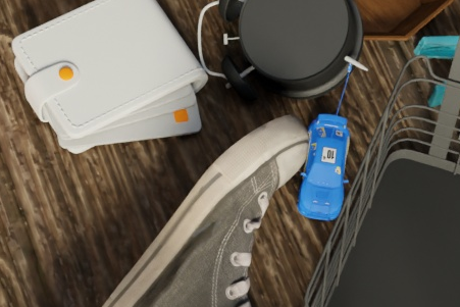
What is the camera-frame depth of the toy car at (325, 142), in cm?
64.9
